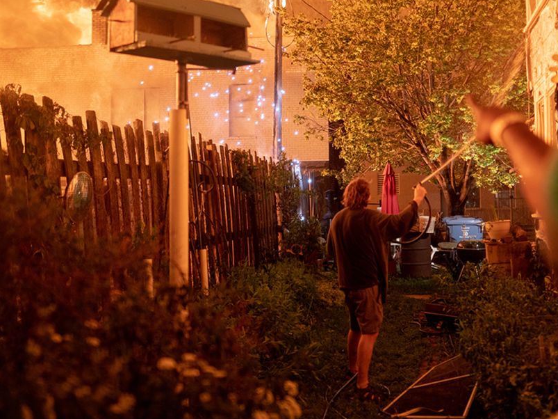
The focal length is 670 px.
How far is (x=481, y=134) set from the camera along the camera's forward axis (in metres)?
2.05

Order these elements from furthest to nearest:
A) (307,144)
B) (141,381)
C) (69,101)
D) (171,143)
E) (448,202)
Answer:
(69,101)
(307,144)
(448,202)
(171,143)
(141,381)

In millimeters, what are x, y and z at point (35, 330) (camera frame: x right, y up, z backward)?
(-821, -407, -2458)

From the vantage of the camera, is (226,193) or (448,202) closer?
(226,193)

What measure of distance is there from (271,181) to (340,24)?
8.43 meters

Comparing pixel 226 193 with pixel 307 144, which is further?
pixel 307 144

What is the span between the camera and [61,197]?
183 inches

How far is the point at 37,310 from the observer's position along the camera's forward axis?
8.24 ft

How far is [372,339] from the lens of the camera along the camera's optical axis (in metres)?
6.37

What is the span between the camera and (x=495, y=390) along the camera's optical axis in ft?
16.6

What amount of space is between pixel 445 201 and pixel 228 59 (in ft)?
53.1

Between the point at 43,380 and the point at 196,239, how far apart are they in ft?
16.5

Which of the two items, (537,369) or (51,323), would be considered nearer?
(51,323)

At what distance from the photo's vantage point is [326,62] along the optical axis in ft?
61.9

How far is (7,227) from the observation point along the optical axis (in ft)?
8.92

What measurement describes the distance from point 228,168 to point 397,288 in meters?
4.73

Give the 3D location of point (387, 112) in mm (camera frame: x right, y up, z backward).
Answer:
(2974, 2655, -18086)

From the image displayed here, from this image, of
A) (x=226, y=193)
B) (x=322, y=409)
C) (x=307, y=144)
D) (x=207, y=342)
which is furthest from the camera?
(x=307, y=144)

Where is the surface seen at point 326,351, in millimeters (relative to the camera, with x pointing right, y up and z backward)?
(535, -1528, -7421)

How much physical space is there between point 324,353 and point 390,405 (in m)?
1.41

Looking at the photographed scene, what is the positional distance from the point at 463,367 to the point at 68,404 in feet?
18.3

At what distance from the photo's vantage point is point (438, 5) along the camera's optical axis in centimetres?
1697

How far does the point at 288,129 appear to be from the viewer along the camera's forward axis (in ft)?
86.3
